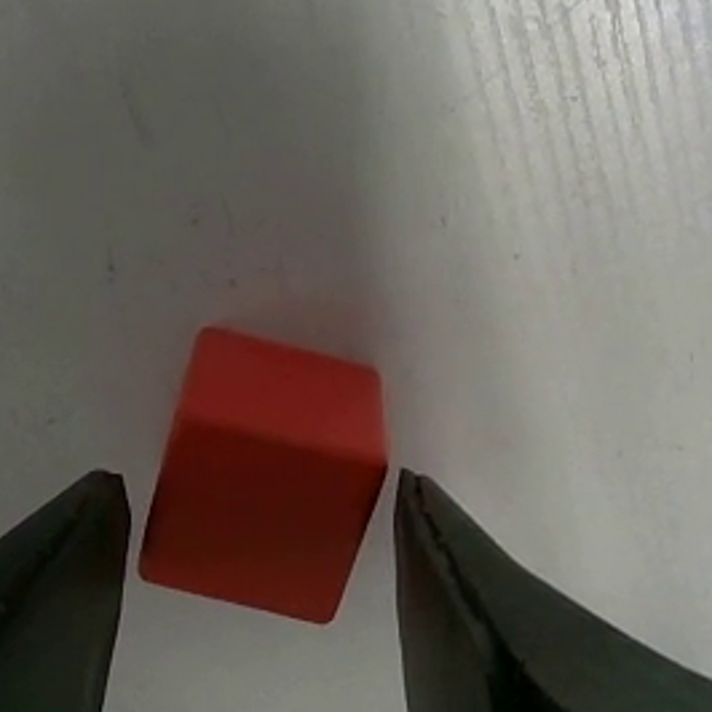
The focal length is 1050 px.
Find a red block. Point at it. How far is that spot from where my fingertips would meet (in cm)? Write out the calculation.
Where the fingertips would meet: pixel (258, 496), depth ≈ 14.9 cm
Red block: pixel (277, 451), depth ≈ 13.9 cm
Forward = object depth − fingertip depth = 13.9 − 14.9 = -1.0 cm
Right of the fingertips ≈ 0.3 cm
Down from the fingertips ≈ -0.7 cm
Distance = √(forward² + right² + down²) = √((-1.0)² + 0.3² + (-0.7)²) = 1.3 cm
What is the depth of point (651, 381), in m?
0.167
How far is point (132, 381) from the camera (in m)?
0.170
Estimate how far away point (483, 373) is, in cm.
16.7
